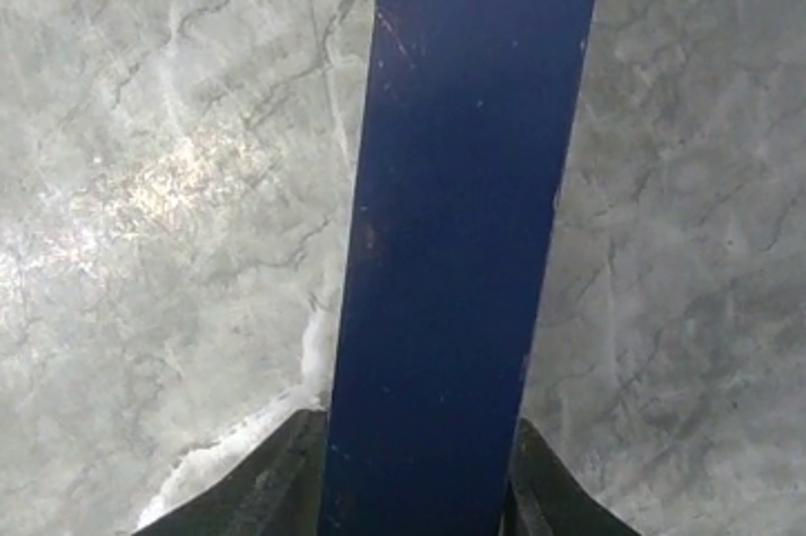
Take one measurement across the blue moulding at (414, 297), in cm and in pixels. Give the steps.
True size ≈ 2.0 cm
Edges: (345, 287), (532, 316)
Apparent size = √((532 − 345)² + (316 − 287)²) = 189 px
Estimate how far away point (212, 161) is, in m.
0.144
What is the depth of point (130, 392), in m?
0.157
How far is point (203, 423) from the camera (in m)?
0.157
